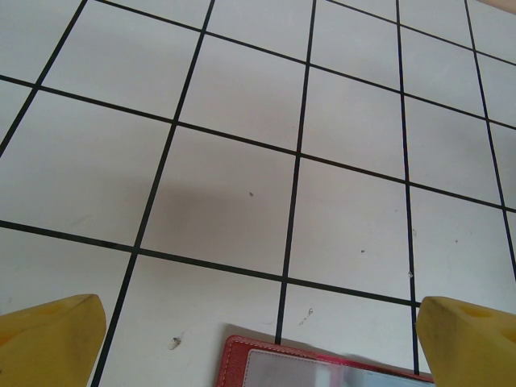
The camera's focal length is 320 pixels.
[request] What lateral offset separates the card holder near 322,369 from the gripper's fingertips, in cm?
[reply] It comes to 4.0 centimetres to the right.
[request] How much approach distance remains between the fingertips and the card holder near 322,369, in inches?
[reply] 2.4 inches in the pointing direction.
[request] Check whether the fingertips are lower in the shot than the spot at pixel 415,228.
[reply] Yes.
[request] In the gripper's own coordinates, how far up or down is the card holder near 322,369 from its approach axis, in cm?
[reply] Move 11.5 centimetres down.
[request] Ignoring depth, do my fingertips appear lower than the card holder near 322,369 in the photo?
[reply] No.
